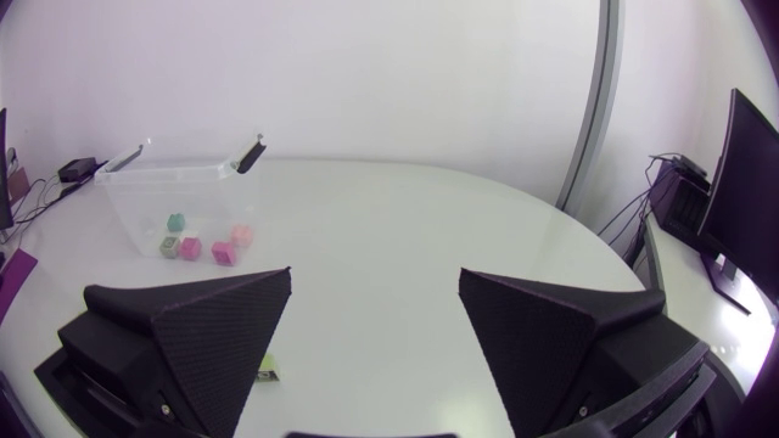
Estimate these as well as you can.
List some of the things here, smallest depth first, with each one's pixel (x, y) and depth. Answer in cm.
1. yellow-green block: [268, 371]; 23.5 cm
2. clear plastic bin: [164, 192]; 29.4 cm
3. teal cube: [175, 223]; 33.1 cm
4. gray-green cube: [169, 247]; 36.2 cm
5. pink cube: [190, 248]; 36.6 cm
6. pink cube: [223, 253]; 37.4 cm
7. pink cube: [241, 235]; 39.4 cm

